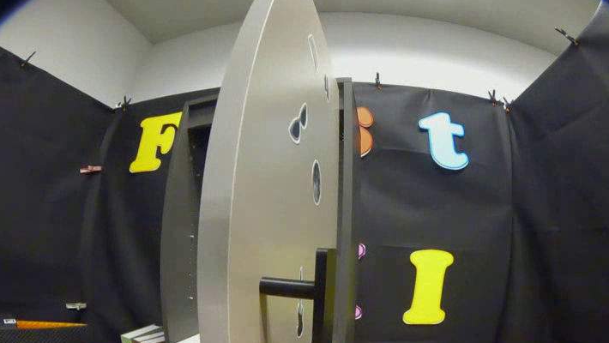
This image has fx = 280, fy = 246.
Of pixel (141, 101) and pixel (394, 117), the shallower in depth is pixel (394, 117).
Relative to the camera, pixel (202, 39) sits at a depth of 165.8cm.
The actual distance between pixel (175, 265) and pixel (443, 330) is close to 82.4cm.
From where the picture was taken, pixel (443, 330) is about 66.3cm away.
